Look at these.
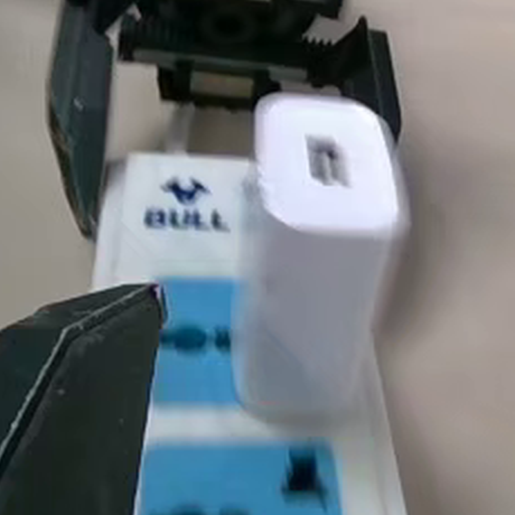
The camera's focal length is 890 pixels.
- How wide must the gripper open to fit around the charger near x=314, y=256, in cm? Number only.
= 2.7
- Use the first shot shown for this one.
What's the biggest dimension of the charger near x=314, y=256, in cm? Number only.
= 6.0
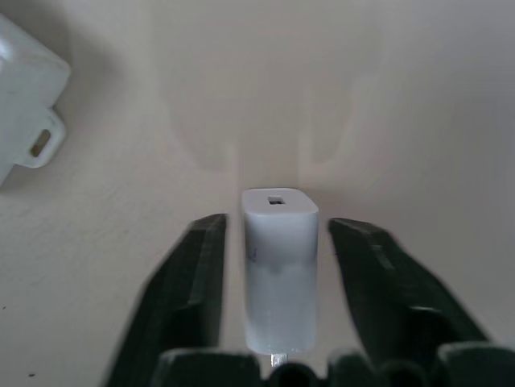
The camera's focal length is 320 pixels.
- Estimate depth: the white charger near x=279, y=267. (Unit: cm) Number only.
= 9.3
